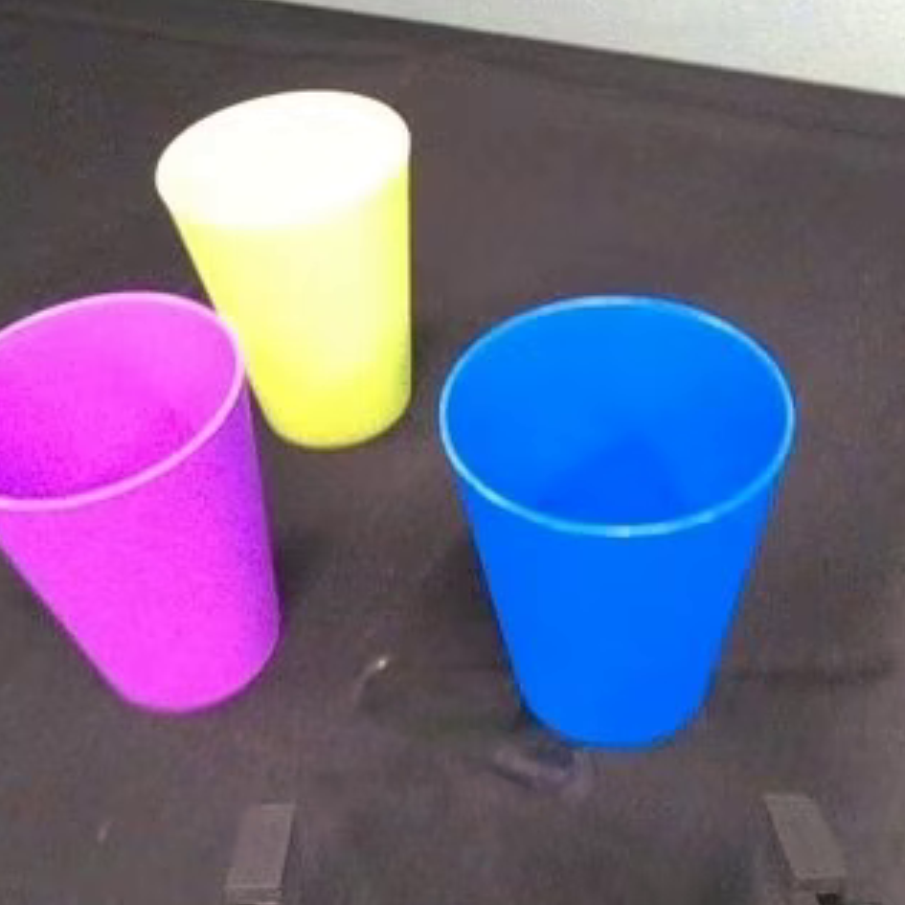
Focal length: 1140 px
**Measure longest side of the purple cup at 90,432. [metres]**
0.091 metres

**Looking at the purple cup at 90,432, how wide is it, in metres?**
0.056 metres

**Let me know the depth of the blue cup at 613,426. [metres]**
0.243 metres

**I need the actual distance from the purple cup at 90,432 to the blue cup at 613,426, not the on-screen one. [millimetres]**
120 millimetres

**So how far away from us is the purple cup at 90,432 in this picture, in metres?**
0.261 metres

